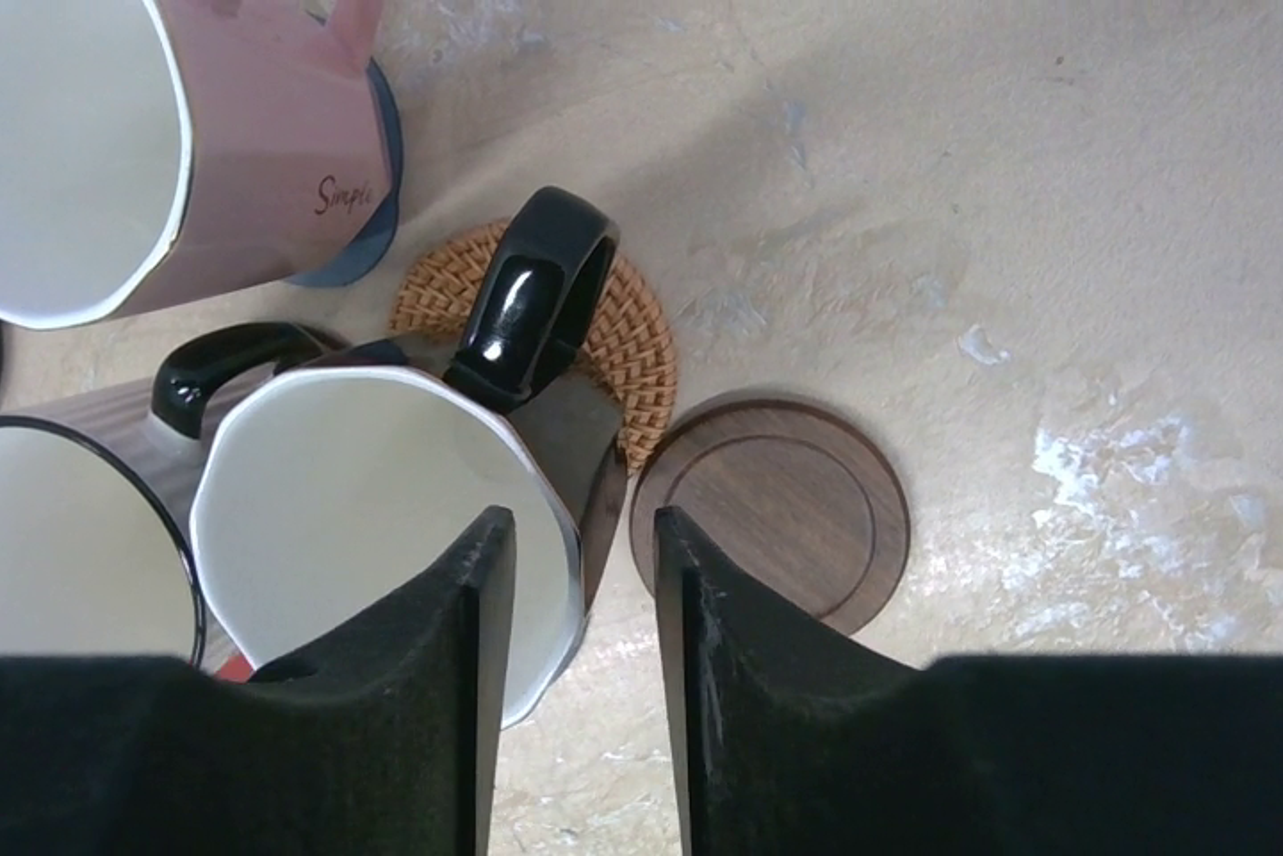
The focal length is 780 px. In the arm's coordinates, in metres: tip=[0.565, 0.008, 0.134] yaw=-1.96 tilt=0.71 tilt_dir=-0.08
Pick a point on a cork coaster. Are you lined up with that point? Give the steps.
Cork coaster: at (626, 361)
Going straight down, the gripper lands at: (583, 519)
Error right in the picture ≈ -0.015 m, after correcting for the viewing angle (in raw pixels, the point is right of the landing spot)
Error up in the picture ≈ 0.018 m
Picture right, in the arm's axes = (cos(yaw), sin(yaw)) = (cos(-1.96), sin(-1.96)) = (-0.379, -0.925)
Picture up, in the arm's axes = (-sin(yaw), cos(yaw)) = (0.925, -0.379)
Move = error right × picture right + error up × picture up = -0.015 × (-0.379, -0.925) + 0.018 × (0.925, -0.379) = (0.022, 0.007) m
Goal = tip + move = (0.565, 0.008) + (0.022, 0.007) = (0.587, 0.015) m
Distance to move = √(0.022² + 0.007²) = 0.023 m
Lined up (within 0.02 m)? 0.023 ≥ 0.02, so no
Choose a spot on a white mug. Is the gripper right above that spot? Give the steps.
White mug: at (118, 152)
Going straight down, the gripper lands at: (583, 519)
Error right in the picture ≈ -0.136 m
Error up in the picture ≈ 0.077 m
Picture right, in the arm's axes = (cos(yaw), sin(yaw)) = (cos(-1.96), sin(-1.96)) = (-0.379, -0.925)
Picture up, in the arm's axes = (-sin(yaw), cos(yaw)) = (0.925, -0.379)
Move = error right × picture right + error up × picture up = -0.136 × (-0.379, -0.925) + 0.077 × (0.925, -0.379) = (0.123, 0.097) m
Goal = tip + move = (0.565, 0.008) + (0.123, 0.097) = (0.688, 0.105) m
Distance to move = √(0.123² + 0.097²) = 0.157 m
Lined up (within 0.02 m)? 0.157 ≥ 0.02, so no
